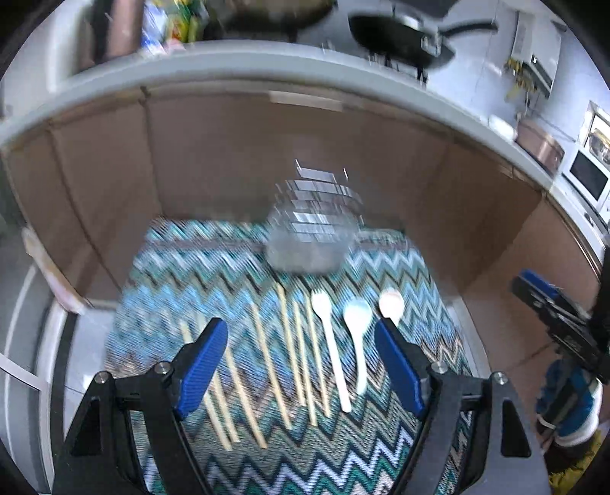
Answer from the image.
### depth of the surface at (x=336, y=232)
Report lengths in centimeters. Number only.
35.8

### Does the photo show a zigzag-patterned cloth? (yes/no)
yes

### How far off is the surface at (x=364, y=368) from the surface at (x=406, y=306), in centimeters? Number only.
15.2

